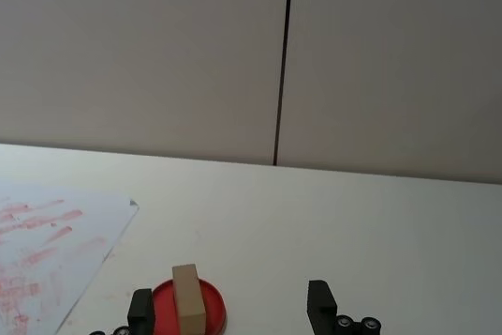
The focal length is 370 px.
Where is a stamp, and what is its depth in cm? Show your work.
Pixel: (188, 298)
Endpoints: (176, 303), (203, 299)
Apparent size = sqrt((203 - 176)^2 + (303 - 299)^2) = 27 px
True size ≈ 1.9 cm
Distance from the camera = focal length * true size / apparent size = 370 * 1.9 / 27 = 26.0 cm
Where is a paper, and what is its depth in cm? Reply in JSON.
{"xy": [15, 257], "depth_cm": 34.9}
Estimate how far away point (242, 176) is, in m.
0.464
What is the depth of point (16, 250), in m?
0.357
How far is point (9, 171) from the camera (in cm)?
46.9
